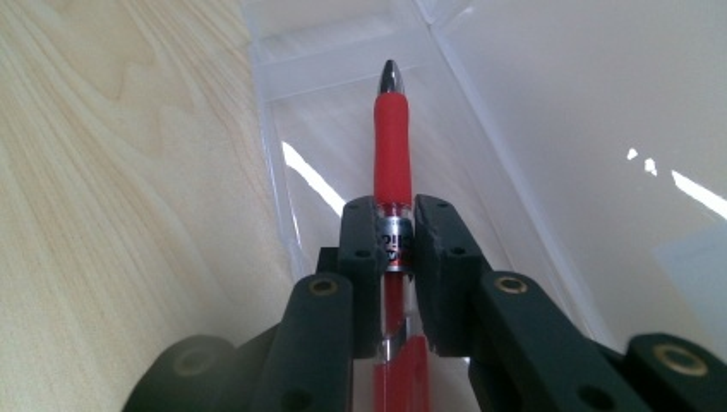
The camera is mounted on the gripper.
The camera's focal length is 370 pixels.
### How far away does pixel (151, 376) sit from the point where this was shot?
5.3 centimeters.

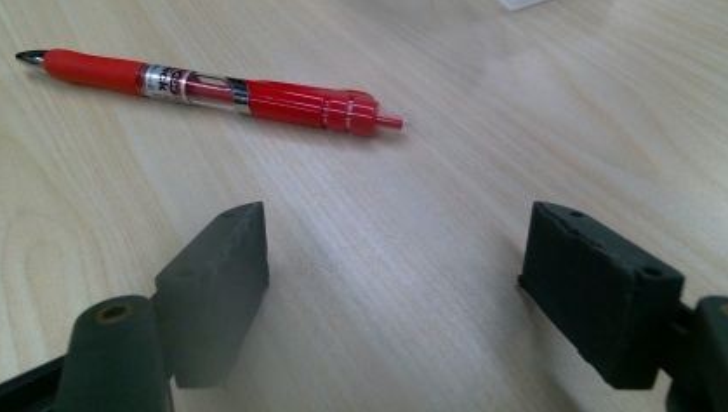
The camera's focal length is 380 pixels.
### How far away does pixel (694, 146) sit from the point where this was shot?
12.8 centimeters.

